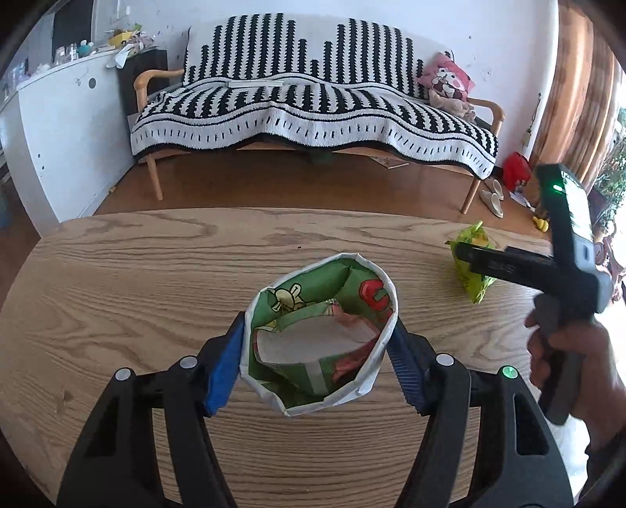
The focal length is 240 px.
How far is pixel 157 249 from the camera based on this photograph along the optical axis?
9.93 inches

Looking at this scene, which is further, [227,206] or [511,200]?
[511,200]

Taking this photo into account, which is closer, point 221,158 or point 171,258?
point 171,258

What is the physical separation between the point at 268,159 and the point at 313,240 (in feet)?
4.08

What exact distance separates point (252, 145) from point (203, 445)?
36.66 inches

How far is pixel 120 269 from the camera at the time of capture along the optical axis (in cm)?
22.5

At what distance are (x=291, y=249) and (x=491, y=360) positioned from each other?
261 mm

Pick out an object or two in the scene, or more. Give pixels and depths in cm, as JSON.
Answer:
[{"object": "paper bag", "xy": [319, 336], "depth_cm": 10.1}]

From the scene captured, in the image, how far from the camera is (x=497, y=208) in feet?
4.05

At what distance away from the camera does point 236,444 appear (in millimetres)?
133

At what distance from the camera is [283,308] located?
11.7cm

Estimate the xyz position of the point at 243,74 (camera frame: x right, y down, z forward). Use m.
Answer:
(-0.375, -0.960, 0.982)

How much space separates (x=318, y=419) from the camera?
0.504 feet

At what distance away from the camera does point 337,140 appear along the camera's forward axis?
0.82 metres

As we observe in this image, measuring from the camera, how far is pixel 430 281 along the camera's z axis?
25.5cm

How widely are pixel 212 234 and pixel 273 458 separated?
0.815 feet

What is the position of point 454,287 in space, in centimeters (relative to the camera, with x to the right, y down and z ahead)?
(16.8, 4.0, 25.2)

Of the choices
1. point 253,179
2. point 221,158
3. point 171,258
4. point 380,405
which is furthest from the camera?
point 221,158
